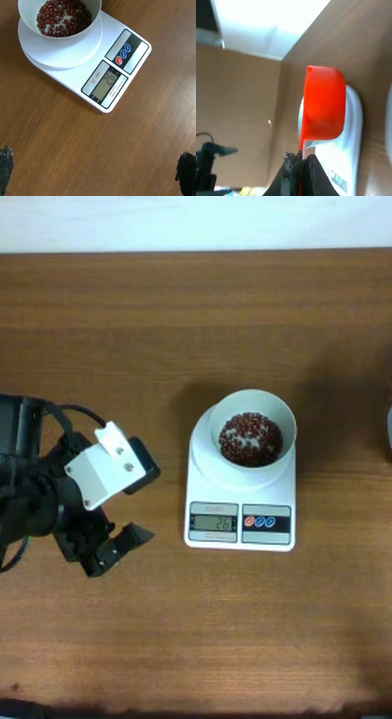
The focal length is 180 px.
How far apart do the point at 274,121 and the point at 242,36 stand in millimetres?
525

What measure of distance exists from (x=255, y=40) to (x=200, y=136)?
24.64 inches

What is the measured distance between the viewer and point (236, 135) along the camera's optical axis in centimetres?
111.3

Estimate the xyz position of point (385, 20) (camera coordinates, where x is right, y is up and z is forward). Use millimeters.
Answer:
(160, 136, 303)

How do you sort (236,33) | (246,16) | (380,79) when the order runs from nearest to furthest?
(380,79), (246,16), (236,33)

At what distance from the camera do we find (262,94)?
117.1 cm

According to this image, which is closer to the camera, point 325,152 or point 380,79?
point 380,79

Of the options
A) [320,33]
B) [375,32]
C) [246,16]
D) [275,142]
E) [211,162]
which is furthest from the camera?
[275,142]

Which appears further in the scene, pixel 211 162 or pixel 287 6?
pixel 287 6

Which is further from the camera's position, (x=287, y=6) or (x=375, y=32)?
(x=287, y=6)

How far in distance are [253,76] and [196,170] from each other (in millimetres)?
785

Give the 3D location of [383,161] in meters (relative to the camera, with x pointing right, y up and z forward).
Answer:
(0.136, -0.097, 0.264)

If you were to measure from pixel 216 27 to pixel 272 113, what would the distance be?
0.580 metres

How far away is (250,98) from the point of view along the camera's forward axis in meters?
1.149

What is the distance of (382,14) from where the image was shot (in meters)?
0.315

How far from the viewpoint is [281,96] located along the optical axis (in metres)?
1.040

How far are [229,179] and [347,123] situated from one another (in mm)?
1007

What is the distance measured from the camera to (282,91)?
1.043m

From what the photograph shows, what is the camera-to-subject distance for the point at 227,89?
1115 mm

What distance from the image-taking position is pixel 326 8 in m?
0.579

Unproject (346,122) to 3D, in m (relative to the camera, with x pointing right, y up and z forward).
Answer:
(0.093, -0.044, 0.315)

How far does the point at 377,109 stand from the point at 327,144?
128 mm

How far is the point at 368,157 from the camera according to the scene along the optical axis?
11.64 inches
